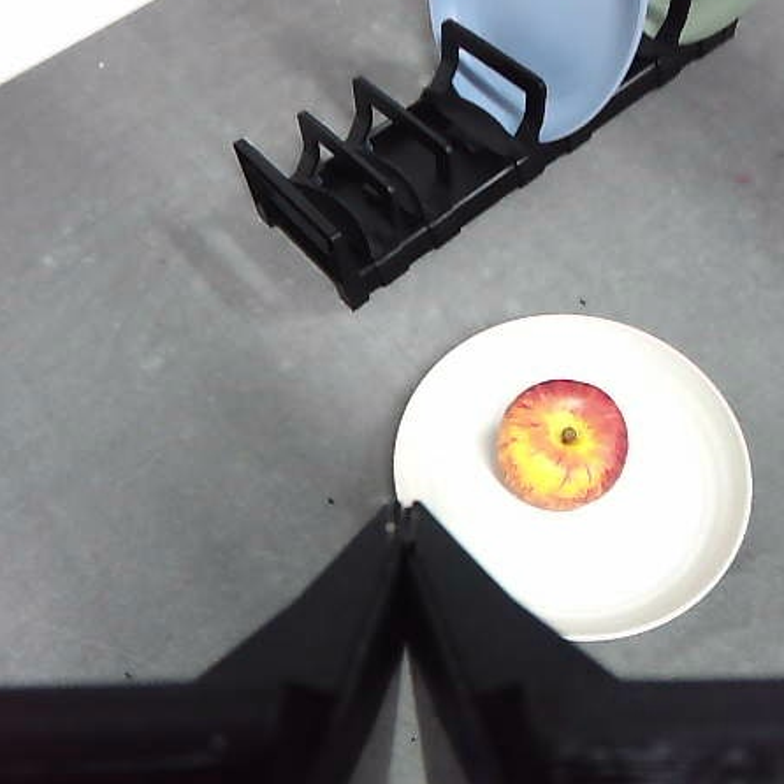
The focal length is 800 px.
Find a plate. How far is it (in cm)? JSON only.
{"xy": [610, 568], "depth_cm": 44.8}
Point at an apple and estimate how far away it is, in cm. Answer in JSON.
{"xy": [563, 435], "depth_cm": 45.2}
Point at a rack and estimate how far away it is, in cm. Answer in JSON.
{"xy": [470, 162], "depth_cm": 60.1}
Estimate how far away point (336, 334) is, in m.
0.557
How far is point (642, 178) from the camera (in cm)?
59.8
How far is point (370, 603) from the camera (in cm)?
9.4
